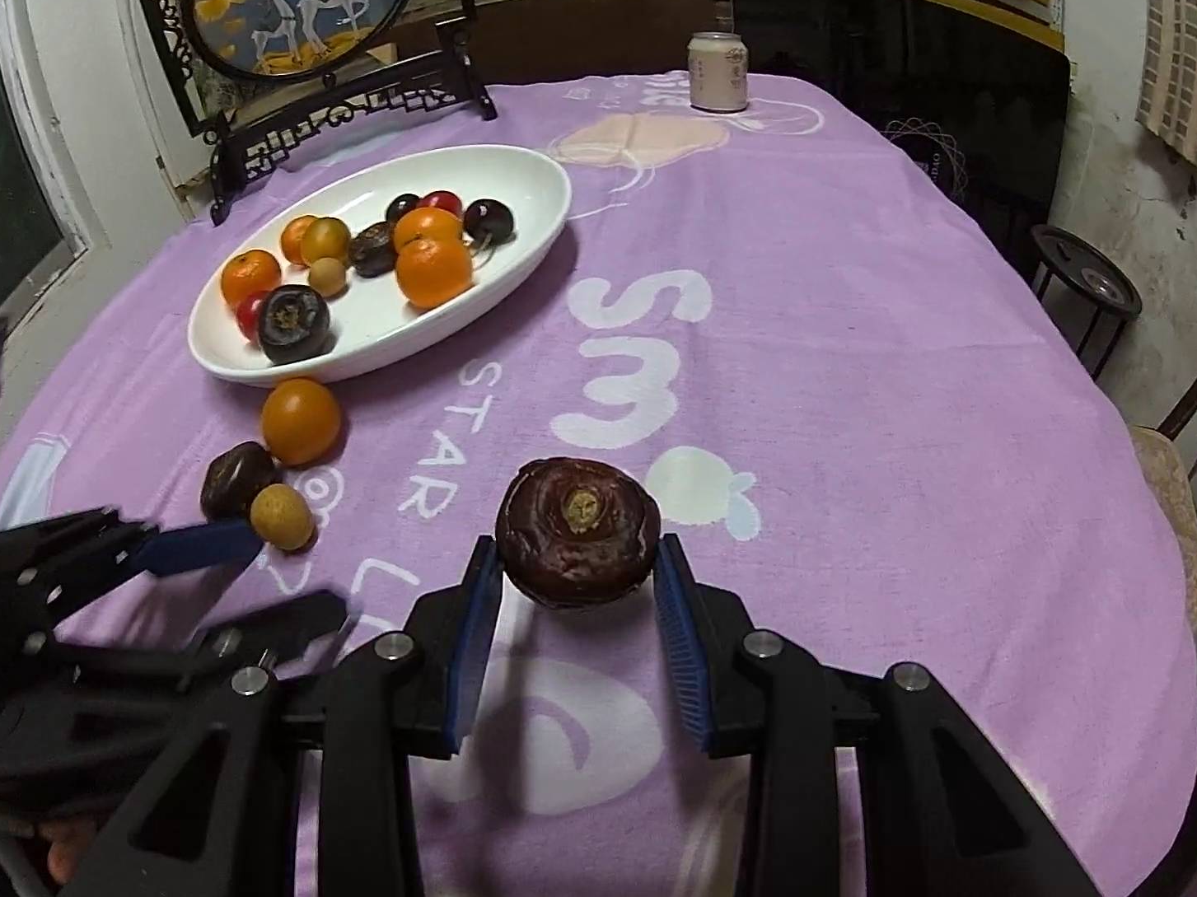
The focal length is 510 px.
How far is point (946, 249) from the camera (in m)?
0.24
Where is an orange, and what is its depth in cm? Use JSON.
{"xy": [301, 413], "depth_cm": 18.4}
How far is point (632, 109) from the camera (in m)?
0.48
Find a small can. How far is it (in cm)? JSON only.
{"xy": [718, 56], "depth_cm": 40.8}
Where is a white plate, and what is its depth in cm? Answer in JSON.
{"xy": [540, 183], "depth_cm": 29.8}
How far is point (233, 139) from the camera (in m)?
0.47
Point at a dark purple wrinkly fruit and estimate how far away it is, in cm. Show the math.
Pixel: (577, 525)
Opposite edges: (496, 533), (659, 533)
Size in pixels = 659 − 496 = 163 px
Physical size ≈ 3.8 cm
Distance from the camera = focal length × physical size / size in pixels = 510 × 3.8 / 163 = 11.9 cm
